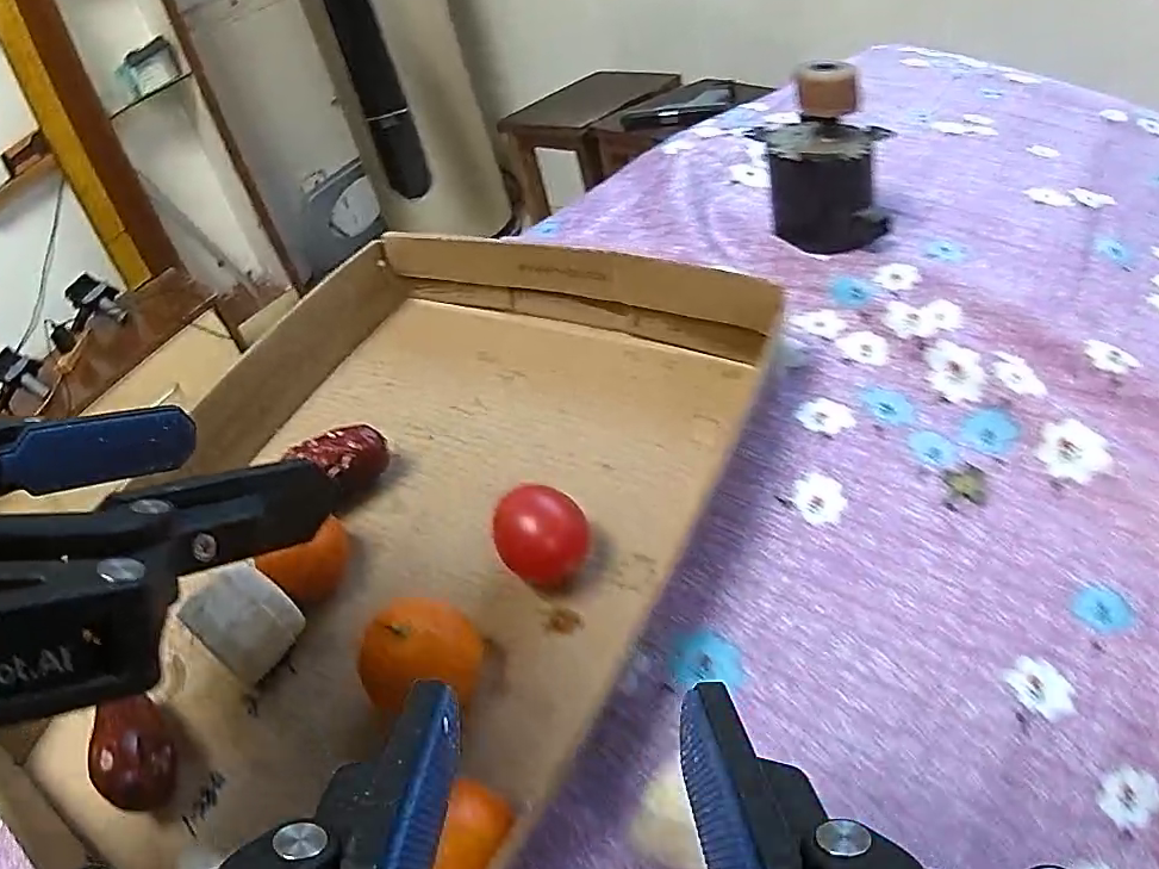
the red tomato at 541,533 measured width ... 3 cm
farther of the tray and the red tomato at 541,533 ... the tray
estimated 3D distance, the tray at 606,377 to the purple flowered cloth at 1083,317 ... 23 cm
